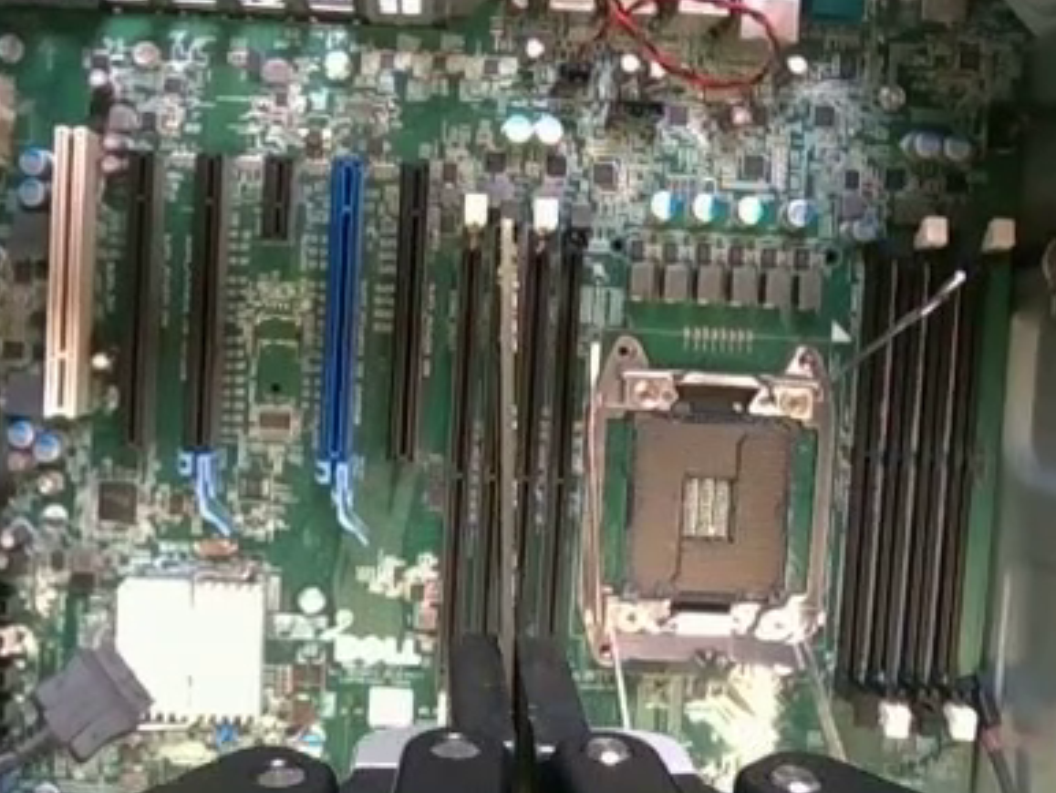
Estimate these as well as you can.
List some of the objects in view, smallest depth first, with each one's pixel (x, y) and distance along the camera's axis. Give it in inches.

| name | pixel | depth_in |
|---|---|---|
| black cable connector | [97, 698] | 10.5 |
| black RAM slot | [140, 181] | 12.5 |
| black RAM slot | [206, 337] | 12.6 |
| black RAM slot | [277, 206] | 12.6 |
| black RAM slot | [414, 179] | 12.7 |
| blue expansion slot | [343, 291] | 12.8 |
| black RAM slot | [537, 277] | 12.8 |
| black RAM slot | [912, 280] | 12.9 |
| black RAM slot | [493, 477] | 12.9 |
| black RAM slot | [967, 310] | 12.9 |
| black RAM slot | [463, 613] | 13.0 |
| black RAM slot | [553, 613] | 13.0 |
| black RAM slot | [934, 452] | 13.1 |
| black RAM slot | [868, 471] | 13.1 |

